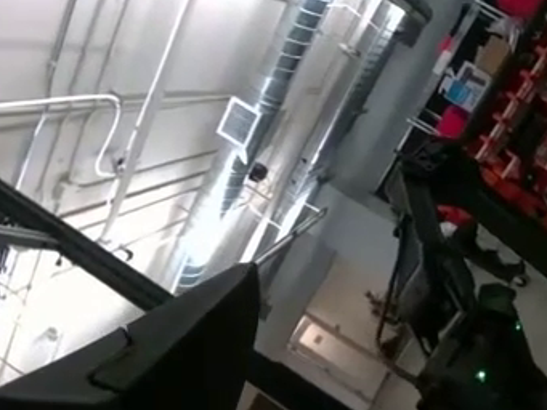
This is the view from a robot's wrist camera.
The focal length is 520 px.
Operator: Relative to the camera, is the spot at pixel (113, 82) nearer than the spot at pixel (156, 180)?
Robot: Yes
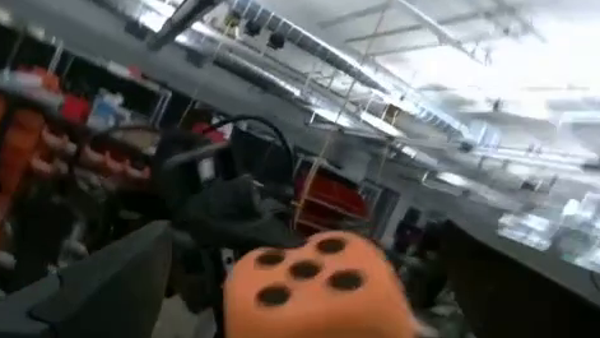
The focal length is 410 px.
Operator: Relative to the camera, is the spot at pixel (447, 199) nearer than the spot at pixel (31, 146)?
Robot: No
